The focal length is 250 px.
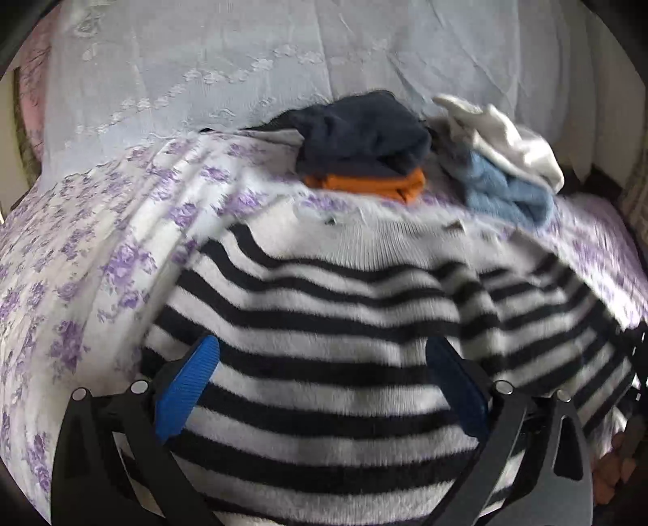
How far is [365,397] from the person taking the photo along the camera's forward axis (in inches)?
4.23

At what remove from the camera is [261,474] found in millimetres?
79

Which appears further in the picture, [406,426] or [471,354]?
[471,354]

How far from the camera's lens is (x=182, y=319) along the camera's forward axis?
12.6 cm

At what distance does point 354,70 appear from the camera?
429 millimetres

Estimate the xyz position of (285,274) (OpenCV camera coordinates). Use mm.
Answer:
(-25, 5, 171)

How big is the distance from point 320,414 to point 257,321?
0.066m

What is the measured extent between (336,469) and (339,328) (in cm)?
7.9

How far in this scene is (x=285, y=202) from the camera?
0.209 metres

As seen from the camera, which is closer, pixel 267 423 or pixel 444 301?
pixel 267 423

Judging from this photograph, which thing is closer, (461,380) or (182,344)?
(461,380)

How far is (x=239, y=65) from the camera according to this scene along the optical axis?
419 mm

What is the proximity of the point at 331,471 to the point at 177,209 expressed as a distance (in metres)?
0.276

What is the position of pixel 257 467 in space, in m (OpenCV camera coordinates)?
(-0.028, 0.090, 0.081)

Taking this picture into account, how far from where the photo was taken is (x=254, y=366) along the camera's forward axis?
0.403 ft

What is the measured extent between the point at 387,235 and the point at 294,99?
0.468m

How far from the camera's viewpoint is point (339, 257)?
0.635 feet

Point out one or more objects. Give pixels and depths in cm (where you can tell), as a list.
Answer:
- blue fleece [506,198]: 26.9 cm
- pale lace cover [243,61]
- floral bedspread [81,251]
- black-and-grey striped knit sweater [324,336]: 13.5 cm
